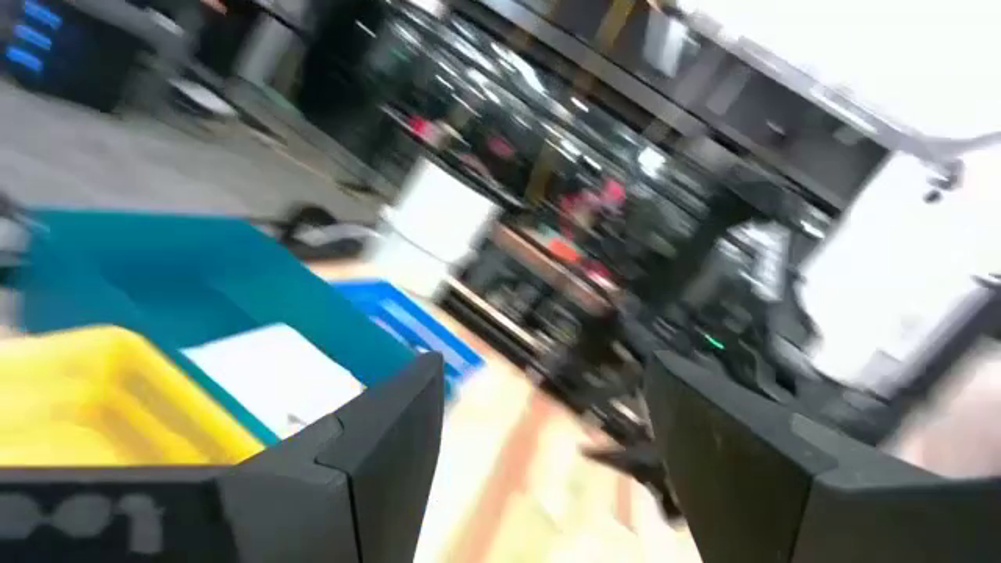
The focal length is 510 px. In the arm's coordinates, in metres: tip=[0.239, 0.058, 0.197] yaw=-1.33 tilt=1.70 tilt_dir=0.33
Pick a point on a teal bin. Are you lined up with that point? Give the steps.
Teal bin: at (185, 279)
Where the gripper would land if lowered straight down: below the picture
Error right in the picture ≈ -0.212 m
Error up in the picture ≈ 0.315 m
Picture right, in the arm's axes = (cos(yaw), sin(yaw)) = (cos(-1.33), sin(-1.33)) = (0.238, -0.971)
Picture up, in the arm's axes = (-sin(yaw), cos(yaw)) = (0.971, 0.238)
Move = error right × picture right + error up × picture up = -0.212 × (0.238, -0.971) + 0.315 × (0.971, 0.238) = (0.255, 0.281) m
Target = tip + move = (0.239, 0.058) + (0.255, 0.281) = (0.494, 0.339) m
Length of the move = √(0.255² + 0.281²) = 0.379 m
Lined up (within 0.02 m)? 0.379 ≥ 0.02, so no
